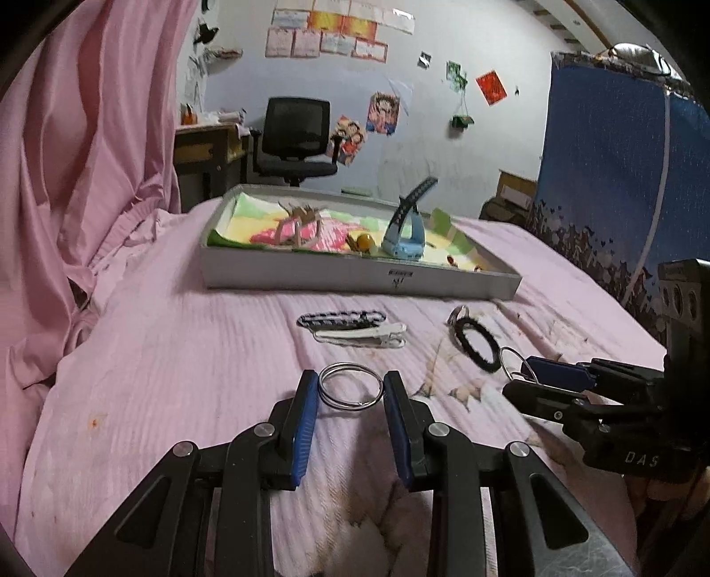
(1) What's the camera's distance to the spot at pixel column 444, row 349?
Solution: roughly 16.7 centimeters
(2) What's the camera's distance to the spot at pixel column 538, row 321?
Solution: roughly 25.5 centimeters
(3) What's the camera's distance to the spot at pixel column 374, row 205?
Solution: roughly 44.2 centimeters
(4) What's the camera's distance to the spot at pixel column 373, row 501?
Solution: roughly 8.3 centimeters
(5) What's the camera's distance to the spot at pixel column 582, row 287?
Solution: roughly 42.4 centimeters
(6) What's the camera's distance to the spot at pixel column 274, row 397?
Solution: roughly 11.6 centimeters
